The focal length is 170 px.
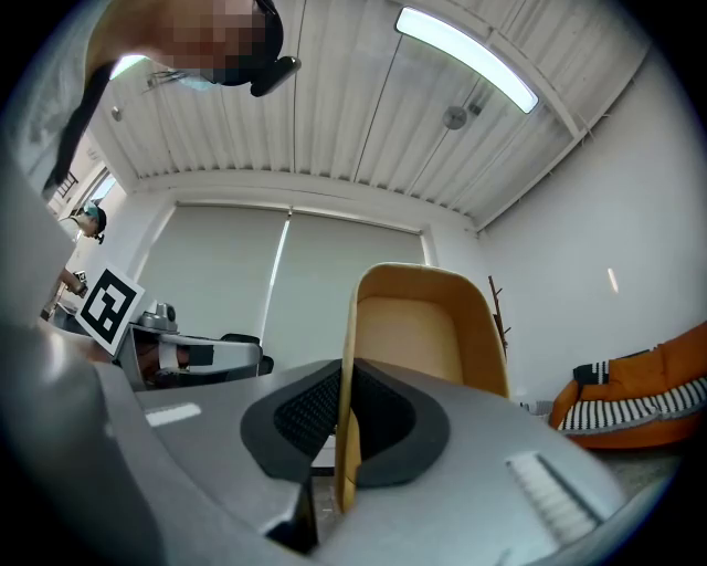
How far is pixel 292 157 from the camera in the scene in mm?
1589

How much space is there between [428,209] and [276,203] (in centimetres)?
199.1

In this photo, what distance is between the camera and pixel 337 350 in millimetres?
1430

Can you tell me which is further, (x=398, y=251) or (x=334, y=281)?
(x=398, y=251)

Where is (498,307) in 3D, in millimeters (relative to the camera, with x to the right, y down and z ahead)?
(1418, 284, 1300)

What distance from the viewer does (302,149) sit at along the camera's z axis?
1.514 meters

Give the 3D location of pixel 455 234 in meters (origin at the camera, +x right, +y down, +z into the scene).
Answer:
(1.473, -0.622, 2.119)

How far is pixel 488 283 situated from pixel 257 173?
3323 mm

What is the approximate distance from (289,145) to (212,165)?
45.17 inches

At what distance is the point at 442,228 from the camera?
2.105m

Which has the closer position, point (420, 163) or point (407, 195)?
point (420, 163)

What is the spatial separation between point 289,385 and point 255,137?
2.240 m

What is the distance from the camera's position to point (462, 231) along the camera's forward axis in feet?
7.205

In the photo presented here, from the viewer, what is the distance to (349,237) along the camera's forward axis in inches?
77.52

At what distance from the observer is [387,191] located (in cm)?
201.0

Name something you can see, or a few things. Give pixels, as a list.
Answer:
- container (419, 332)

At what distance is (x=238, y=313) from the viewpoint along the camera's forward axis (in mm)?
1375
